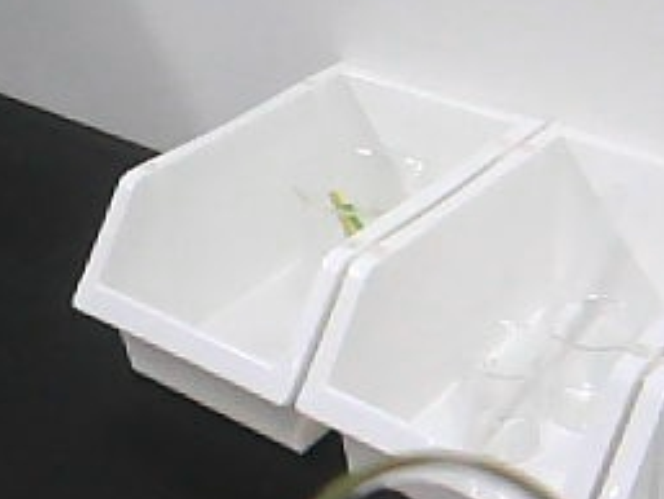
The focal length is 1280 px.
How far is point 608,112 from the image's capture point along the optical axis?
722 millimetres

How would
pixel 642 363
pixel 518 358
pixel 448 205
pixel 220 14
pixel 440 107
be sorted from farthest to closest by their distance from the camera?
pixel 220 14 > pixel 440 107 > pixel 518 358 > pixel 448 205 > pixel 642 363

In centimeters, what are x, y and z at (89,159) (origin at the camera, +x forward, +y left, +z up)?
(99.7, 18.5, 6.8)

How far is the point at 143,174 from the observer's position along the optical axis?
0.72 metres

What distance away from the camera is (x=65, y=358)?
2.530ft

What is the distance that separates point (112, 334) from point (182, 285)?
2.65 inches

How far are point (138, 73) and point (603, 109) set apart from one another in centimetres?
39.7

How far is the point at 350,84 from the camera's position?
824 mm

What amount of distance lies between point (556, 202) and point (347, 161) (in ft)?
0.51

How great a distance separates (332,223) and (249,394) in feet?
0.59

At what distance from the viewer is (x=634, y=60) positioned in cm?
69.6

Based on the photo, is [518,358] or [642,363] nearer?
[642,363]

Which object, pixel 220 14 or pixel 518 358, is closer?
pixel 518 358

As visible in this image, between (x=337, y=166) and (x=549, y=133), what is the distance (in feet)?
0.49

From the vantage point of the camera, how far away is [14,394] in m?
0.74

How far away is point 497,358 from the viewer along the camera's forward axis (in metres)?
0.72

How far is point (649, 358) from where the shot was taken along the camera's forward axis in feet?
1.79

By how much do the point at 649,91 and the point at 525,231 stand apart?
0.10 m

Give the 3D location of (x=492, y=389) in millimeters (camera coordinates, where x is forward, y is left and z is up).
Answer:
(699, -88, -77)

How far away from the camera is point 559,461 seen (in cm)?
65.2

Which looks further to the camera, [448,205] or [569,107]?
[569,107]

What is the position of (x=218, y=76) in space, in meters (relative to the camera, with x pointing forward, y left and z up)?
(0.923, 0.080, 0.122)

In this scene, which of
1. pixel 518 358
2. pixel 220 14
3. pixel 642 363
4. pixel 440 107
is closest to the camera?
pixel 642 363
